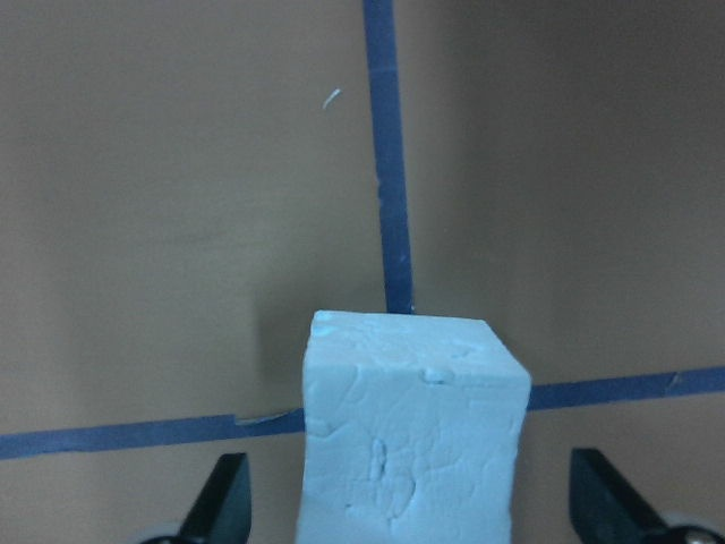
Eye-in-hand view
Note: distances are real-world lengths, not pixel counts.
how far is it the point at (x=530, y=525) to the point at (x=118, y=477)
0.161 meters

how far away is the point at (x=704, y=98) from the camera in this shot
0.179 meters

Quick check: how far is the point at (x=704, y=98) from the point at (x=683, y=230)?
0.046 meters

From the camera, how far is the point at (x=683, y=230)?
0.187 meters

Depth estimate for the point at (x=118, y=477), please.
0.200 meters

Is it more than 0.4 meters from the camera to the point at (x=410, y=81)? Yes or no?
No

Can you tell how far the point at (x=530, y=525) is from the camera?
0.207 meters

